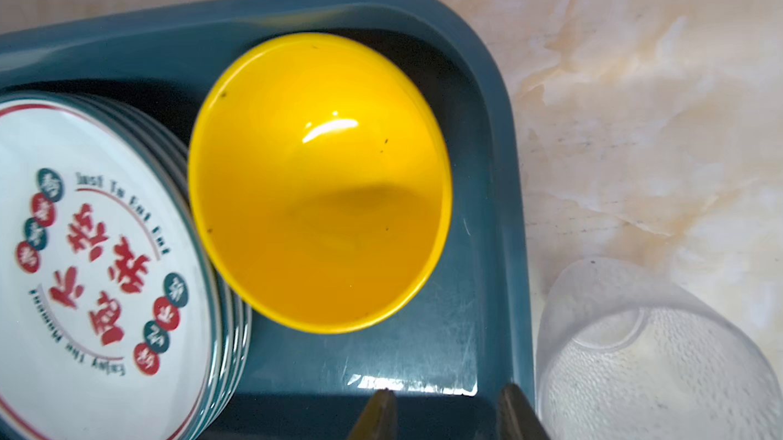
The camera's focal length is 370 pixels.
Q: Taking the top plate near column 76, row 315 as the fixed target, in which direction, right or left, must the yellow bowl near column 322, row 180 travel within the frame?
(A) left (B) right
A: A
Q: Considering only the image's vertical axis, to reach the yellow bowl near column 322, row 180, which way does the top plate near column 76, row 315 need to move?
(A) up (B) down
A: A
